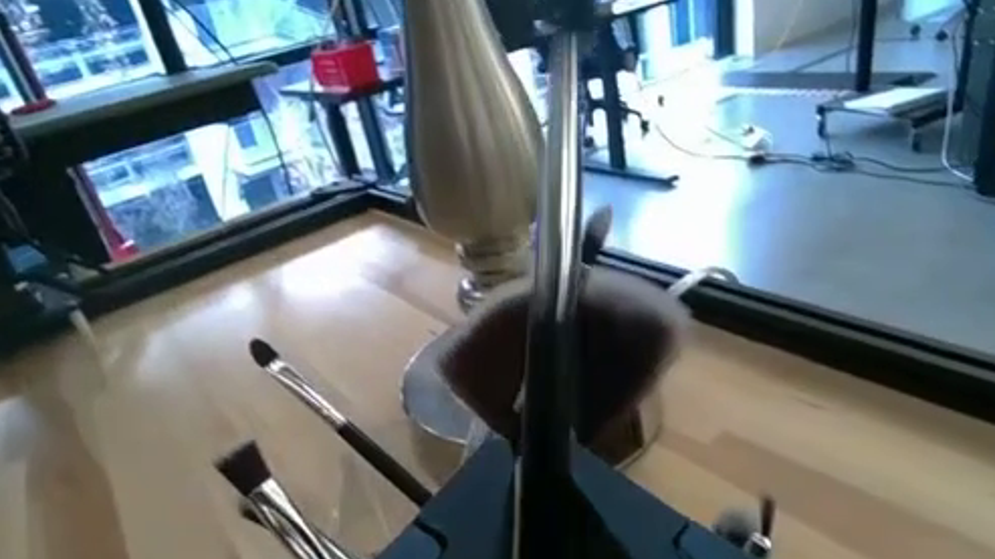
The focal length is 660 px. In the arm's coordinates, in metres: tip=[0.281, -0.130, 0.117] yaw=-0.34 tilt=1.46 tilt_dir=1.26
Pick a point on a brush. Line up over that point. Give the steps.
Brush: at (269, 509)
Where the gripper would land: (539, 463)
Gap right in the image ≈ -0.066 m
Gap up in the image ≈ 0.030 m, ignoring height (the point only appears below the landing spot because of the viewpoint)
Image right, in the arm's axes = (cos(yaw), sin(yaw)) = (cos(-0.34), sin(-0.34)) = (0.943, -0.333)
Image up, in the arm's axes = (-sin(yaw), cos(yaw)) = (0.333, 0.943)
Move = gap right × image right + gap up × image up = -0.066 × (0.943, -0.333) + 0.030 × (0.333, 0.943) = (-0.052, 0.050) m
Goal = tip + move = (0.281, -0.130) + (-0.052, 0.050) = (0.229, -0.080) m
Distance to move = √((-0.052)² + 0.050²) = 0.072 m
Lined up before moving (within 0.02 m)? 0.072 ≥ 0.02, so no
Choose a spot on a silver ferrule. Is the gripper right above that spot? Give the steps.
Silver ferrule: at (291, 380)
Where the gripper would land: (539, 463)
Gap right in the image ≈ -0.160 m
Gap up in the image ≈ 0.280 m
Image right, in the arm's axes = (cos(yaw), sin(yaw)) = (cos(-0.34), sin(-0.34)) = (0.943, -0.333)
Image up, in the arm's axes = (-sin(yaw), cos(yaw)) = (0.333, 0.943)
Move = gap right × image right + gap up × image up = -0.160 × (0.943, -0.333) + 0.280 × (0.333, 0.943) = (-0.058, 0.317) m
Goal = tip + move = (0.281, -0.130) + (-0.058, 0.317) = (0.223, 0.187) m
Distance to move = √((-0.058)² + 0.317²) = 0.322 m
Lined up (within 0.02 m)? 0.322 ≥ 0.02, so no
